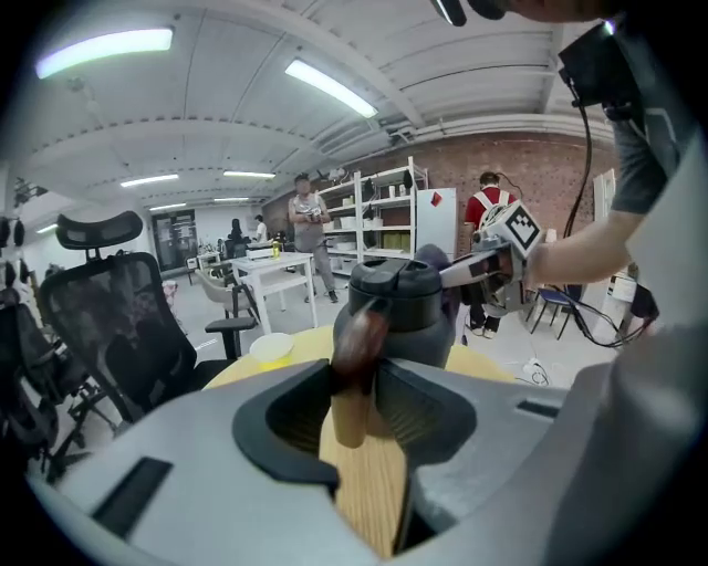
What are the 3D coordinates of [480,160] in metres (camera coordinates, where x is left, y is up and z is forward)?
(-1.968, 1.831, 1.873)

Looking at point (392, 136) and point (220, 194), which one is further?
point (220, 194)

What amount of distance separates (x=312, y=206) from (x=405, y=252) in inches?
61.94

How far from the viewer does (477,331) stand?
1.523 meters

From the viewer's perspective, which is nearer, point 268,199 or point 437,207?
point 437,207

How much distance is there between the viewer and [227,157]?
2.726 m

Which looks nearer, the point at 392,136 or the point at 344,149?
the point at 392,136

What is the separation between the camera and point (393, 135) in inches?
88.80

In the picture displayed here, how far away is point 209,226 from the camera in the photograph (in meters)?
4.885

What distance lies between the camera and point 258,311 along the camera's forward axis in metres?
1.300

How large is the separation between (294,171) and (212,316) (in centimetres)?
447.8

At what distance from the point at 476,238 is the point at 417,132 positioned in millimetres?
2971

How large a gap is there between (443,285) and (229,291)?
143.8 cm

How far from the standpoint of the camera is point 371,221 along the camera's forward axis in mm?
2753

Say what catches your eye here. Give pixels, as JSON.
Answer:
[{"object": "handle", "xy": [356, 358]}]

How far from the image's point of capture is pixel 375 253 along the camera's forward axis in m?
2.862

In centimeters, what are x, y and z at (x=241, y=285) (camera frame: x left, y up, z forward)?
(90.0, -5.3, 120.6)

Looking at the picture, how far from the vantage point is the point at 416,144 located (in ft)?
7.979
